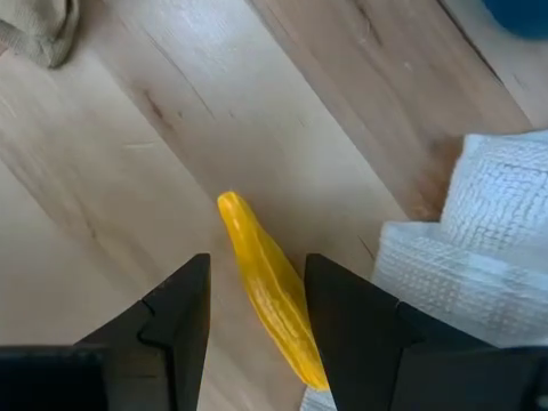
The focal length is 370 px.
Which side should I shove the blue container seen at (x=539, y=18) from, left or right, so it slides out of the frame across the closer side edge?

Left.

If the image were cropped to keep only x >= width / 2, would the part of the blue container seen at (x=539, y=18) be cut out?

No.

